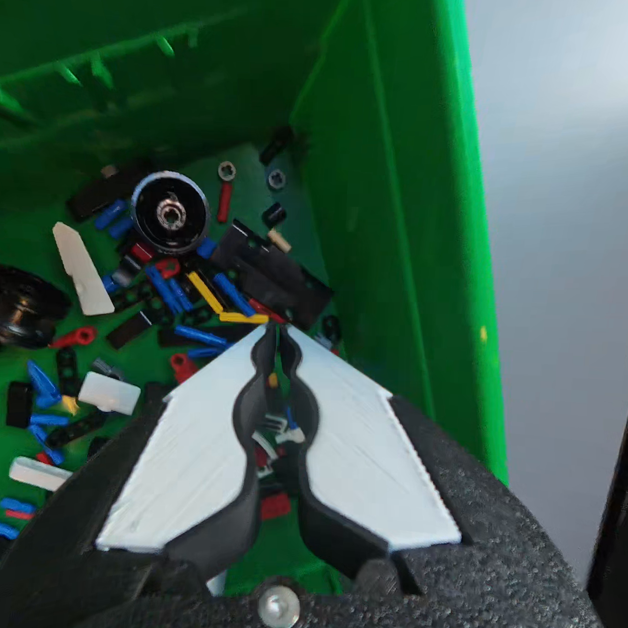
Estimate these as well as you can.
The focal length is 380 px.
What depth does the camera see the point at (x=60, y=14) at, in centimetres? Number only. 7.6
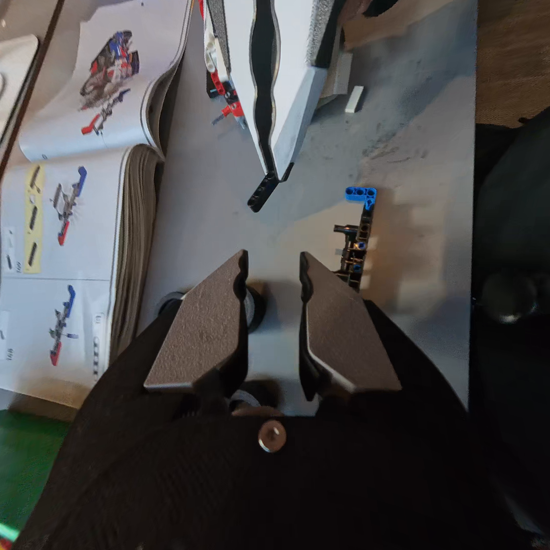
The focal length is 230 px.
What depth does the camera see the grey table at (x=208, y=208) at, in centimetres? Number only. 22.8
